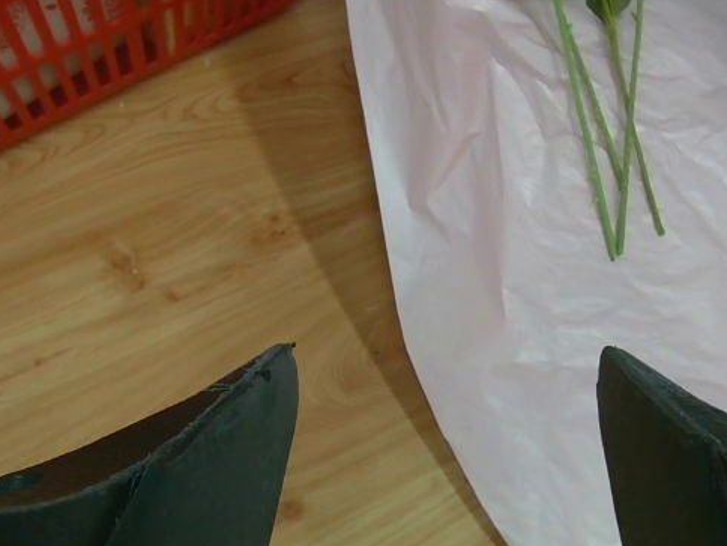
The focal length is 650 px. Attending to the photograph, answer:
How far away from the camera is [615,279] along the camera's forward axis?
1.410ft

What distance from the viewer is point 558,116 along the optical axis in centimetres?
46.9

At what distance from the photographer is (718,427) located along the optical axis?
9.1 centimetres

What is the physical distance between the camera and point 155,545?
3.15 inches

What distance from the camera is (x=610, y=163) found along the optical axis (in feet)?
1.522

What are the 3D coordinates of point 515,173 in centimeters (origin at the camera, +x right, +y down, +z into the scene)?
(10.7, -7.0, 44.7)

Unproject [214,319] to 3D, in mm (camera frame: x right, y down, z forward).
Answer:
(-86, 27, 396)

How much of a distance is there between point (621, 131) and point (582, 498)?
27.4cm

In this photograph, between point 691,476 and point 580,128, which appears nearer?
point 691,476

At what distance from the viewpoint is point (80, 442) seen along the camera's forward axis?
36.3 cm

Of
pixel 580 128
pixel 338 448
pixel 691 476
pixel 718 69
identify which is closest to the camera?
pixel 691 476

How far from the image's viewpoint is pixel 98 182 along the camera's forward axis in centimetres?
42.3

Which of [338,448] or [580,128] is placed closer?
[338,448]

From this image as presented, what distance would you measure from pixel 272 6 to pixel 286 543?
0.352 meters

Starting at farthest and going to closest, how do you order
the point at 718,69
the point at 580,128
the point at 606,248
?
the point at 718,69, the point at 580,128, the point at 606,248

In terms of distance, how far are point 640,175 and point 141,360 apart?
1.184ft

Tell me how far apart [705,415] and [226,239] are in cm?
35.1

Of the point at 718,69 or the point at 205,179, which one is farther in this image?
the point at 718,69

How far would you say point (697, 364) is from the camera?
16.08 inches

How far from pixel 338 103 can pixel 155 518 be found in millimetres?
413

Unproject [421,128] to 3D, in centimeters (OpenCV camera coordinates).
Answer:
(3.4, -8.4, 37.7)

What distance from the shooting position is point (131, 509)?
0.074 m

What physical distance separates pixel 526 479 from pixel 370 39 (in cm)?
25.7
